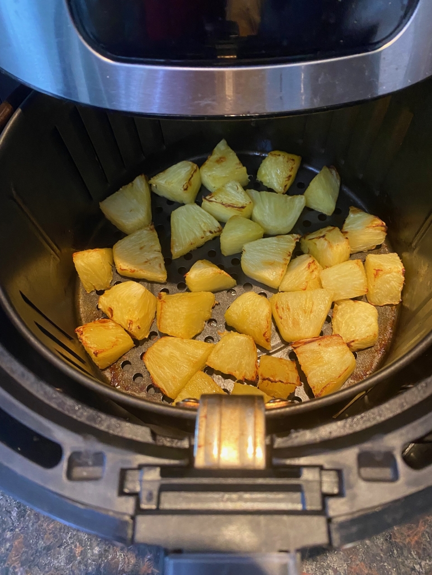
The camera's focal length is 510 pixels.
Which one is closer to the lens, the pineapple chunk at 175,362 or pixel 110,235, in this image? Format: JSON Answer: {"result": "pineapple chunk at 175,362"}
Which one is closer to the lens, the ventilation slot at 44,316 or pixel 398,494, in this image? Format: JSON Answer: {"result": "pixel 398,494"}
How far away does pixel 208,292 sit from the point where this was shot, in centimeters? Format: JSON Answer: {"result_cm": 31}
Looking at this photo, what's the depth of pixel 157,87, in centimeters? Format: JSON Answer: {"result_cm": 21}
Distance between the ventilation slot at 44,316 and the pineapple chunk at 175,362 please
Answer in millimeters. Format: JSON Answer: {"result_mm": 76}
